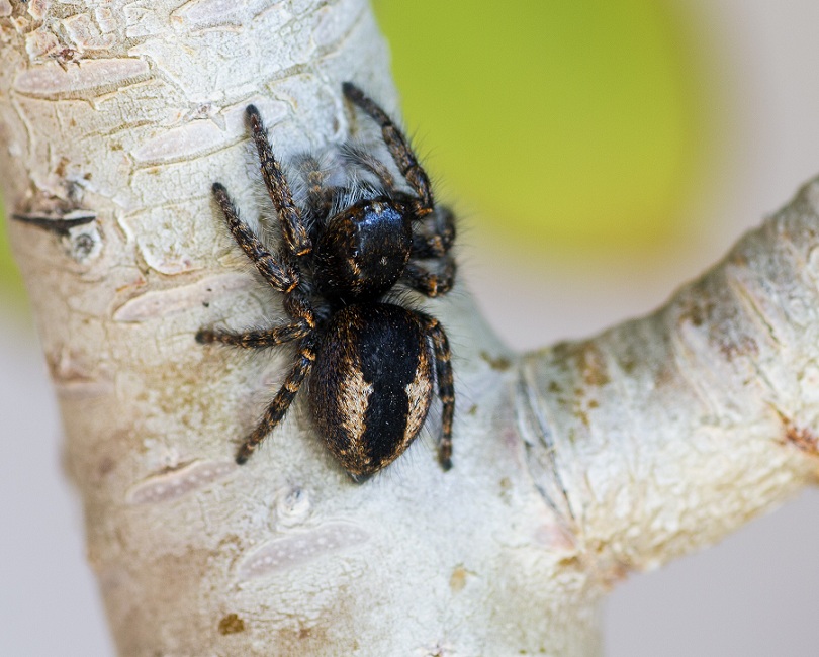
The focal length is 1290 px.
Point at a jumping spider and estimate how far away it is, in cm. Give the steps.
Pixel: (354, 294)
Edge pixels: (345, 85), (372, 473)
Apparent size = √((372 − 345)² + (473 − 85)²) = 389 px
Physical size ≈ 1.4 cm
Depth = focal length × physical size / apparent size = 1290 × 1.4 / 389 = 4.6 cm
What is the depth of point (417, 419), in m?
0.044
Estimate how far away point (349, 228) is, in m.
0.044
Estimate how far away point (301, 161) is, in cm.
4.2
